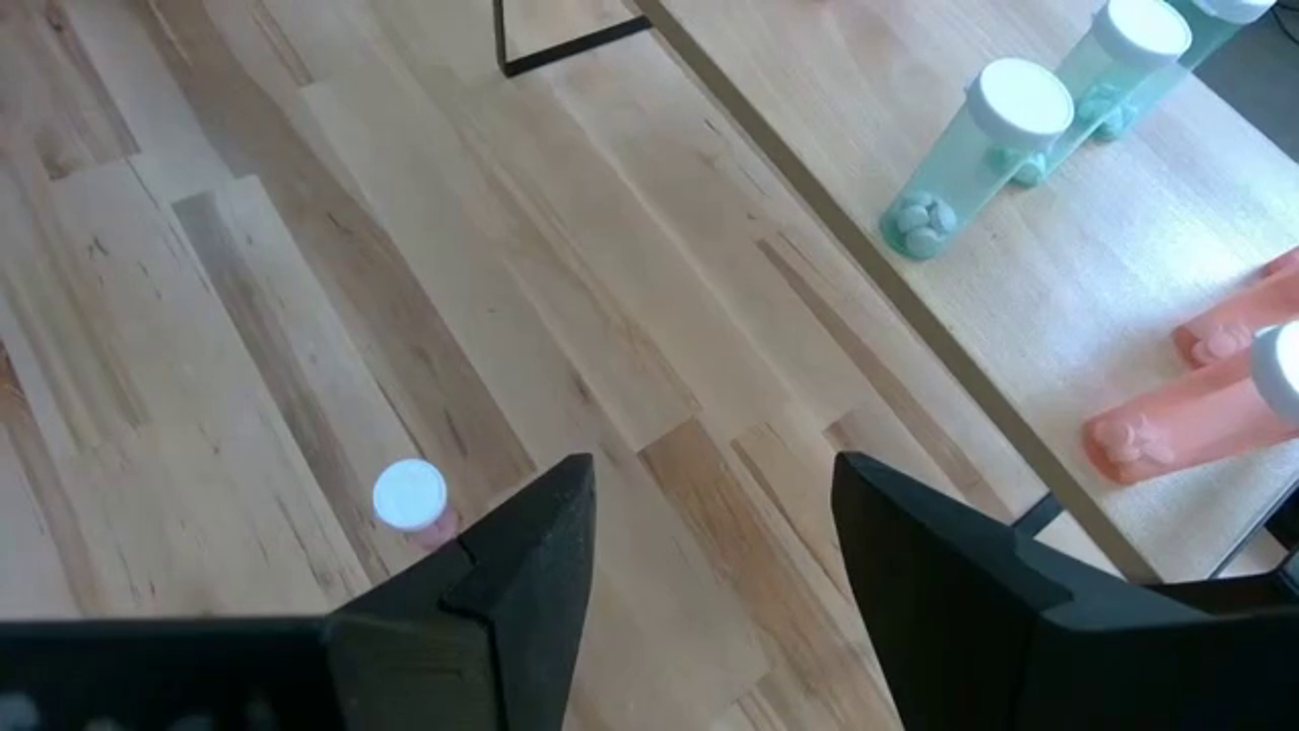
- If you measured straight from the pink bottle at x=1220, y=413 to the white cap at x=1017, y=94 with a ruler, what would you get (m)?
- About 0.095 m.
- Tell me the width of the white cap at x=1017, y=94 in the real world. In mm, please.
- Just about 26 mm.
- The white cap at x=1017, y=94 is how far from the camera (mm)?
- Looks like 166 mm.
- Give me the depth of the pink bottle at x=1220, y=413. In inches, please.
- I'd estimate 6.4 in.
